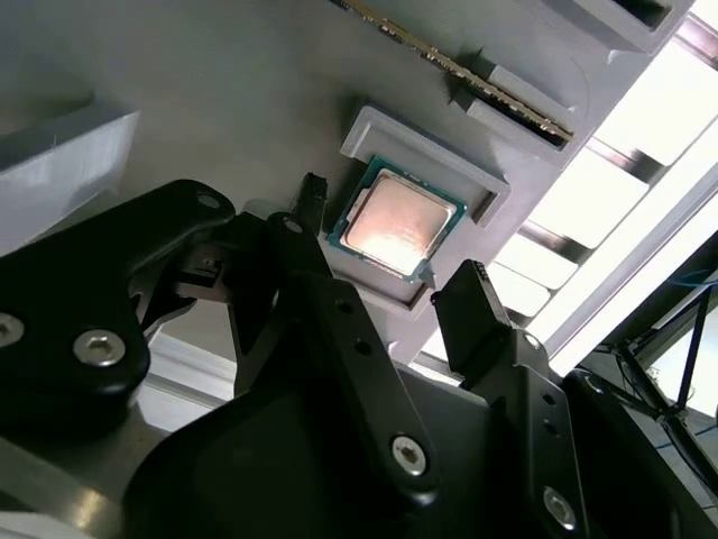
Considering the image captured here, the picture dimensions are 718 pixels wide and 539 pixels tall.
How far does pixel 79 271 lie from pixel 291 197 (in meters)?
0.100

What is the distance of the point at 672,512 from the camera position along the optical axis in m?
0.078

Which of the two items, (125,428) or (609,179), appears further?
(609,179)

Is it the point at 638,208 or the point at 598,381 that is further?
the point at 638,208

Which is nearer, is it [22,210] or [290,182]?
[22,210]

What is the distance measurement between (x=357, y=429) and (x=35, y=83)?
0.162m

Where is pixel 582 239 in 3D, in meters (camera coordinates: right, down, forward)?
(0.091, -0.011, 0.178)

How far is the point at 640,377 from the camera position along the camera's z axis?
1.049m

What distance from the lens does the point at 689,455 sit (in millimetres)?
919

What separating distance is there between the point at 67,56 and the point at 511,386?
0.545ft

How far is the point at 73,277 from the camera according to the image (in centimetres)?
7.1

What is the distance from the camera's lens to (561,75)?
0.461 feet

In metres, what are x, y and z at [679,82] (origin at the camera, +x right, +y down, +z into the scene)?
(0.107, -0.061, 0.146)

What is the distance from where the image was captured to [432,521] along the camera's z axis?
6.2cm

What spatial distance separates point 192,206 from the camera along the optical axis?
102 millimetres

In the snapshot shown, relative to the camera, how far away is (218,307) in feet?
0.639

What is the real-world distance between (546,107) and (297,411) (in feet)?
0.352

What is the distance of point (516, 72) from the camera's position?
0.141 metres

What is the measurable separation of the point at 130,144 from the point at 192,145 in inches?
0.88

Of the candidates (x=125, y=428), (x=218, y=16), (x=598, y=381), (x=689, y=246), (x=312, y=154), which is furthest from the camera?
(x=689, y=246)

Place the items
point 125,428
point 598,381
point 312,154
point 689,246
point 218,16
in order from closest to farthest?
point 125,428, point 598,381, point 218,16, point 312,154, point 689,246

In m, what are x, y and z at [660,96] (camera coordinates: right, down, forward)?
(0.102, -0.058, 0.148)

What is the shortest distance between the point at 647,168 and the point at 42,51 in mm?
214
